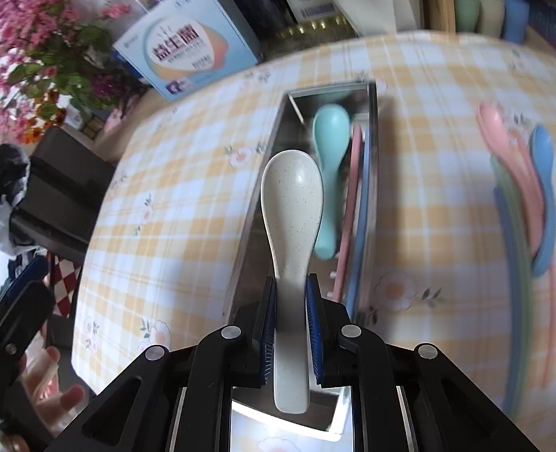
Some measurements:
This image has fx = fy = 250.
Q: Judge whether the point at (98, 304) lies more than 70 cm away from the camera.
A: no
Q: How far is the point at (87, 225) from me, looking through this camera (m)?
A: about 0.571 m
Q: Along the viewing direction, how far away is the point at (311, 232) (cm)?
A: about 13.1 cm
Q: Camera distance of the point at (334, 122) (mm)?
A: about 217 mm
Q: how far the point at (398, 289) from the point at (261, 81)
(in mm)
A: about 348 mm
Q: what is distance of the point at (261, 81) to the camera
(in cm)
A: about 34.2 cm
